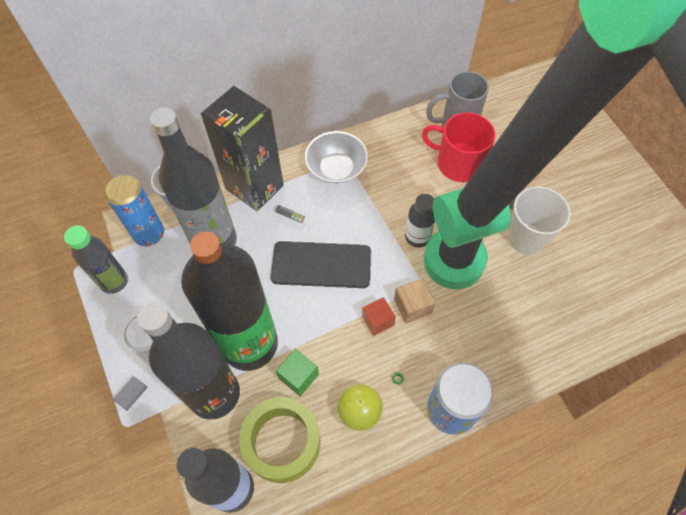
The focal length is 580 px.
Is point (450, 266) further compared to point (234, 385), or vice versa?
point (450, 266)

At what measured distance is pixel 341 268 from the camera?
94.2cm

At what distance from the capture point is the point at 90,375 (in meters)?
1.770

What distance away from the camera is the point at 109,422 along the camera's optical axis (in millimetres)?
1705

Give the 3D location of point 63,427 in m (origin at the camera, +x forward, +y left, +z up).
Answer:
(1.700, 0.800, -0.488)

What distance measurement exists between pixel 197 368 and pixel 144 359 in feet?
0.485

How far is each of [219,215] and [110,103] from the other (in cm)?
49.8

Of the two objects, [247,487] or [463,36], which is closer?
[247,487]

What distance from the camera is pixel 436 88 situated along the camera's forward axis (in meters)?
1.586

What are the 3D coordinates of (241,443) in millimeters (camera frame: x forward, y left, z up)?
(779, 134, -247)

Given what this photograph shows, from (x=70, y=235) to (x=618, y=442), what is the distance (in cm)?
154.6

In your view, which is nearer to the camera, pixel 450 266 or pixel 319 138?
pixel 450 266

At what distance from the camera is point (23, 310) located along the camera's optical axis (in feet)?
6.137

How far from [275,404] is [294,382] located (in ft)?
0.132

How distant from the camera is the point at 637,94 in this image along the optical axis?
1.007 metres

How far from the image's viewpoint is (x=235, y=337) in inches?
29.38

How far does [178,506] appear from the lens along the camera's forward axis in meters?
1.599
